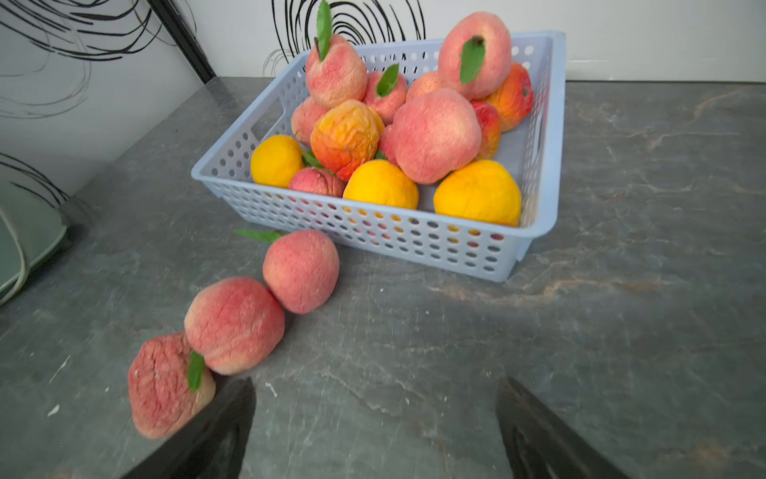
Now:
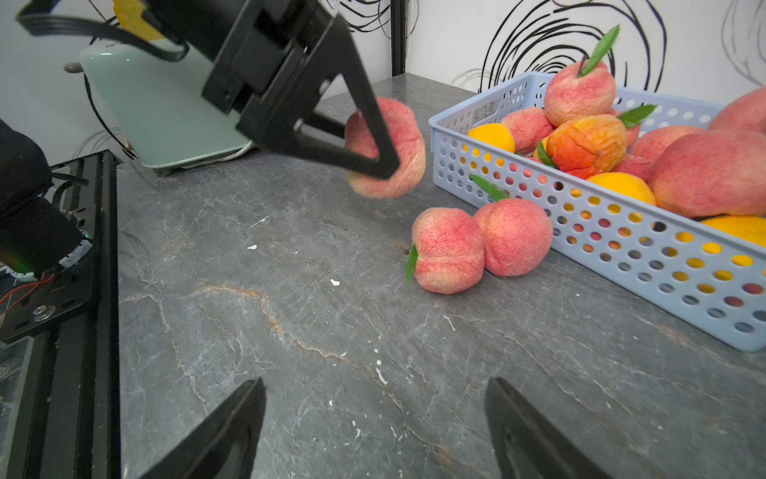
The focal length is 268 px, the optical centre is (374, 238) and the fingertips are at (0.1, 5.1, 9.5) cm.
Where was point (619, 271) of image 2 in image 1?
[403, 252]
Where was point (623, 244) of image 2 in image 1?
[389, 235]
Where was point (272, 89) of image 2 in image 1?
out of view
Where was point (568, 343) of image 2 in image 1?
[374, 350]
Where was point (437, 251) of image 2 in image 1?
[206, 348]
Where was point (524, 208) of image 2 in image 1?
[288, 248]
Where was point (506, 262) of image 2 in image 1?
[299, 304]
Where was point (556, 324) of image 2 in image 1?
[365, 335]
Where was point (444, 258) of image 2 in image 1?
[219, 349]
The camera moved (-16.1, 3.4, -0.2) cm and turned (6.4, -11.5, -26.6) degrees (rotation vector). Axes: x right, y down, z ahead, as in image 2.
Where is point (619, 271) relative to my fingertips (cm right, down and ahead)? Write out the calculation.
Match in image 1: (403, 252)
Lens distortion: small
Corrected for the turn = (403, 252) rotated by (-6.4, 11.5, 26.6) degrees = (441, 307)
Disparity in x = 441 - 619 = -178 px
Pixels from centre = 441 - 374 = 67 px
Depth = (focal length * move right - pixels from centre * move ahead) / disparity = (268 * (-16.1) - 67 * (-0.2)) / (-178) = (-4314.8 - (-13.4)) / (-178) = -4301.4 / (-178) = 24.2 cm
Right of the camera ~ 22.2 cm
Down from the camera ~ 2.8 cm
From the fingertips = (right, down, depth) - fingertips = (22.2, 2.8, 24.2) - (0.1, 5.1, 9.5) = (22.1, -2.3, 14.7) cm
Between the fingers? no
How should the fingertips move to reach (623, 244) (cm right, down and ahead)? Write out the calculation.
Match in image 1: (389, 235)
Lens distortion: small
Corrected for the turn = (389, 235) rotated by (-6.4, 11.5, 26.6) degrees = (435, 284)
Disparity in x = 435 - 623 = -188 px
Pixels from centre = 435 - 374 = 61 px
Depth = (focal length * move right - pixels from centre * move ahead) / disparity = (268 * (-16.1) - 61 * (-0.2)) / (-188) = (-4314.8 - (-12.2)) / (-188) = -4302.6 / (-188) = 22.9 cm
Right of the camera = (x - centre x) * depth / focal length = (623 - 374) * 22.9 / 268 = 21.3 cm
Down from the camera = (y - centre y) * depth / focal length = (244 - 238) * 22.9 / 268 = 0.5 cm
From the fingertips = (right, down, depth) - fingertips = (21.3, 0.5, 22.9) - (0.1, 5.1, 9.5) = (21.2, -4.6, 13.4) cm
Between the fingers? no
